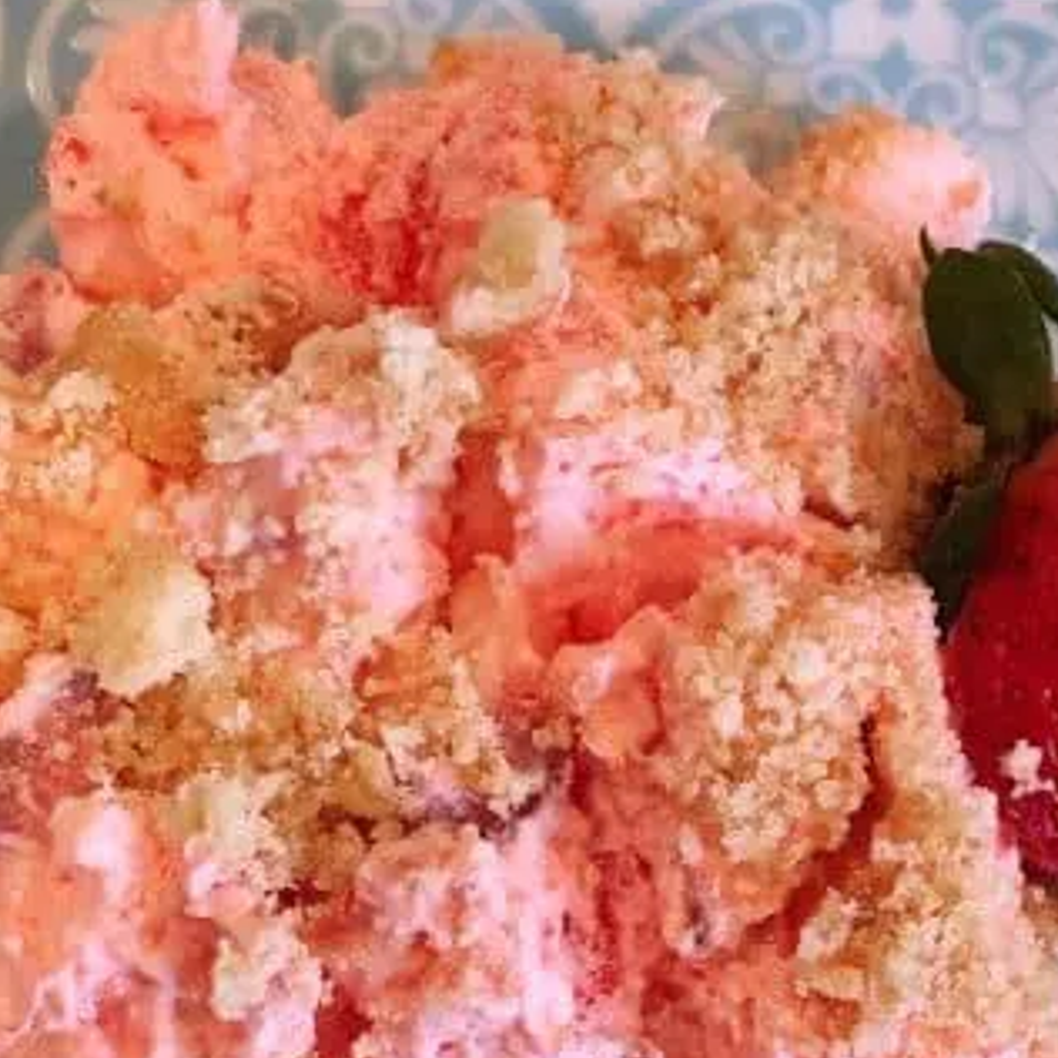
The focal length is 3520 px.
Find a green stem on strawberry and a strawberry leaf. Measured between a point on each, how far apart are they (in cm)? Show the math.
Green stem on strawberry: pixel (1026, 383), depth ≈ 26.7 cm
Strawberry leaf: pixel (989, 346), depth ≈ 26.7 cm
Difference in the image plane ≈ 0.4 cm
Depth difference = 26.7 − 26.7 = 0.0 cm
Distance = √(difference in the image plane² + depth difference²) = √(0.4² + 0.0²) = 0.4 cm
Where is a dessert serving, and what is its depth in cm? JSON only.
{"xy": [517, 751], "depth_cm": 25.3}
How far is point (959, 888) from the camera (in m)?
0.249
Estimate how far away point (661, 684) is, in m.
0.252
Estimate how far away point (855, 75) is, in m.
0.304
